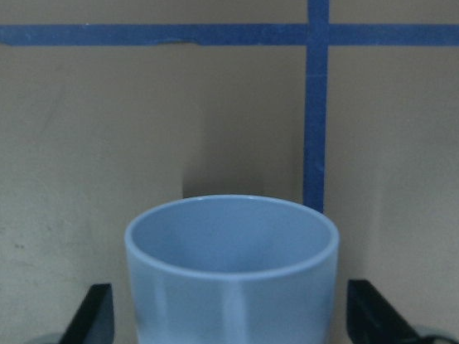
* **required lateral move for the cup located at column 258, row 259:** Right
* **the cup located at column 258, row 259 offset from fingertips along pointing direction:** 19 mm
